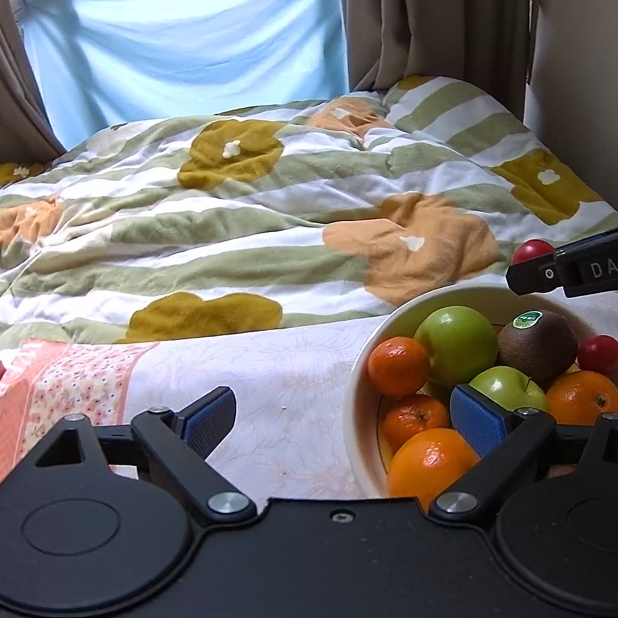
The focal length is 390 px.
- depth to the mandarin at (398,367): 21.8 cm
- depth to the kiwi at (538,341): 22.6 cm
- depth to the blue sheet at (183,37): 101.7 cm
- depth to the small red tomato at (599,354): 20.9 cm
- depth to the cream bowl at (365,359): 23.7 cm
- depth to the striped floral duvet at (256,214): 68.9 cm
